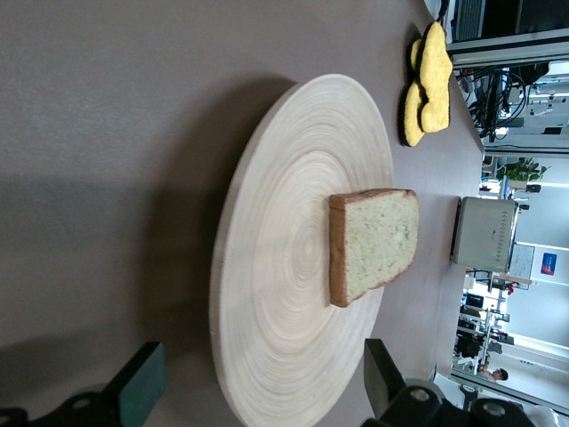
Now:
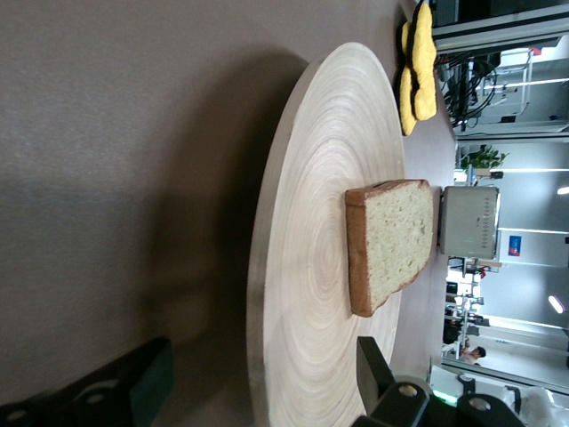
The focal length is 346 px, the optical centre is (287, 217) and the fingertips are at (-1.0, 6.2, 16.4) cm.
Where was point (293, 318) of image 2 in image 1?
[266, 296]
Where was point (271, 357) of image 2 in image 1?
[234, 321]
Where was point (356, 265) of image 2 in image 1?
[336, 261]
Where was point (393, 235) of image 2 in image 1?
[373, 237]
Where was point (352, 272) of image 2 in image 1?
[332, 267]
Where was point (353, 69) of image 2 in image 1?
[334, 94]
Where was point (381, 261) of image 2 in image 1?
[360, 260]
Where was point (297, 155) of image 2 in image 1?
[273, 163]
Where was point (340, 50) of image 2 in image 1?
[316, 80]
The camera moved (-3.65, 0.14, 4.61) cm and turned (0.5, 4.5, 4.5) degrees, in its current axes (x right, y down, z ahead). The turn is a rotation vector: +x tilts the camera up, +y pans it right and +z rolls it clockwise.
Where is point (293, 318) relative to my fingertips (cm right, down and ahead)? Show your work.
Same point in image 1: (266, 296)
Lens distortion: small
Corrected for the turn = (266, 296) rotated by (-0.5, -4.5, -4.5) degrees = (245, 302)
Disparity in x = 245 − 293 = -48 px
Pixels from centre = 245 − 287 = -42 px
Depth = (focal length × move right − pixels from centre × move ahead) ÷ disparity = (346 × (-3.65) − (-42) × 4.61) ÷ (-48) = (-1262.9 − (-193.62)) ÷ (-48) = -1069.28 ÷ (-48) = 22.3 cm
Right of the camera = (x − centre x) × depth ÷ focal length = (293 − 287) × 22.3 ÷ 346 = 0.4 cm
Down from the camera = (y − centre y) × depth ÷ focal length = (318 − 217) × 22.3 ÷ 346 = 6.5 cm
Offset = (right, down, depth) − fingertips = (0.4, 6.5, 22.3) − (-1.0, 6.2, 16.4) = (1.4, 0.3, 5.9) cm
Between the fingers? no
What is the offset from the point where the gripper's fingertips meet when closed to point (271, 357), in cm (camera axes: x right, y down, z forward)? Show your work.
Same point in image 1: (234, 321)
Lens distortion: small
Corrected for the turn = (234, 321) rotated by (-0.5, -4.5, -4.5) degrees = (214, 331)
Disparity in x = 214 − 271 = -57 px
Pixels from centre = 214 − 287 = -73 px
Depth = (focal length × move right − pixels from centre × move ahead) ÷ disparity = (346 × (-3.65) − (-73) × 4.61) ÷ (-57) = (-1262.9 − (-336.53)) ÷ (-57) = -926.37 ÷ (-57) = 16.3 cm
Right of the camera = (x − centre x) × depth ÷ focal length = (271 − 287) × 16.3 ÷ 346 = -0.8 cm
Down from the camera = (y − centre y) × depth ÷ focal length = (357 − 217) × 16.3 ÷ 346 = 6.6 cm
Offset = (right, down, depth) − fingertips = (-0.8, 6.6, 16.3) − (-1.0, 6.2, 16.4) = (0.2, 0.4, -0.1) cm
Between the fingers? yes
